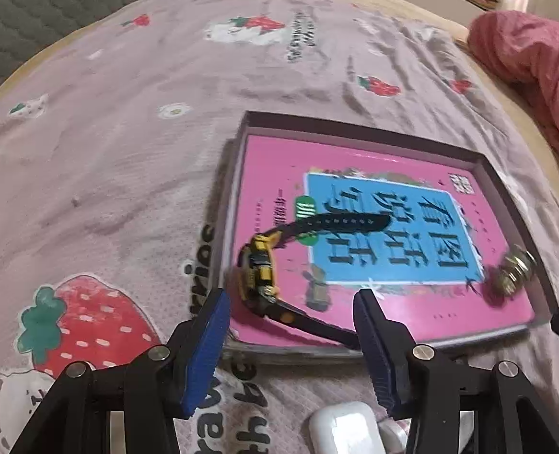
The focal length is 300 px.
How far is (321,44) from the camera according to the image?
1.494 feet

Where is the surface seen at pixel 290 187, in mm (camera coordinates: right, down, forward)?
(10, -35, 261)

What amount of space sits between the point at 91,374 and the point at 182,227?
0.16m

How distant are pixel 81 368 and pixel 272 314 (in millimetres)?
120

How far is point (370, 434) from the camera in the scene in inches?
5.75

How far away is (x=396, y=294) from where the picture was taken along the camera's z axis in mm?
208

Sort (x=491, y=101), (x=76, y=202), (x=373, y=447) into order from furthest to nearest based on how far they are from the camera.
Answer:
(x=491, y=101), (x=76, y=202), (x=373, y=447)

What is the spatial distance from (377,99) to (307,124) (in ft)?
0.54

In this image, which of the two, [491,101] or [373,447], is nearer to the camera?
[373,447]

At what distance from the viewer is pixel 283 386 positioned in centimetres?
16.9

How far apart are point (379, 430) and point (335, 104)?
14.15 inches

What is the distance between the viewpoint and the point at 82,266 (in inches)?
7.19

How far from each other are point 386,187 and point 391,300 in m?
0.12

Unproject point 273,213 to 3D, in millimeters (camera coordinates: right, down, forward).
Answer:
(-5, -11, 240)

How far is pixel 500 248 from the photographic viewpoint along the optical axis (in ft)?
0.82

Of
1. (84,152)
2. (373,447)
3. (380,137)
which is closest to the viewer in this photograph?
(373,447)

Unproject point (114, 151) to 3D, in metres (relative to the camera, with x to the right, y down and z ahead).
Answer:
(-0.161, -0.072, 0.250)

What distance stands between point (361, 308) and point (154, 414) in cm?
7.8

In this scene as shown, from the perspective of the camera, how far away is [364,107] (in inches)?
14.13

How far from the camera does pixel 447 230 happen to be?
25.6 cm

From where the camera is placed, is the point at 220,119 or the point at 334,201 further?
the point at 220,119

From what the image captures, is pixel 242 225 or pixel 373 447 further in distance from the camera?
pixel 242 225

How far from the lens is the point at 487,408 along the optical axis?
5.3 centimetres
